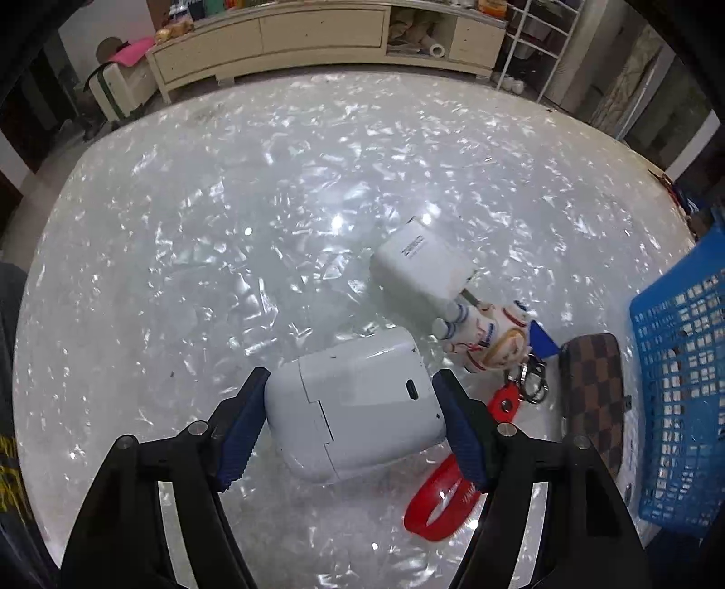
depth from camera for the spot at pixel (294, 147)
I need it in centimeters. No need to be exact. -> 20 centimeters.
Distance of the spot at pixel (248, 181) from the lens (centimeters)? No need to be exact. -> 18 centimeters.
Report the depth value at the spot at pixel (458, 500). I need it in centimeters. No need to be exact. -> 10 centimeters.
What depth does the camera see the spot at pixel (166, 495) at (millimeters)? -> 107 millimeters.
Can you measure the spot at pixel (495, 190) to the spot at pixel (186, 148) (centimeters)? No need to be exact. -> 28 centimeters.
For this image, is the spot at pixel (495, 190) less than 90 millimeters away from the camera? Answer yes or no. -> No.
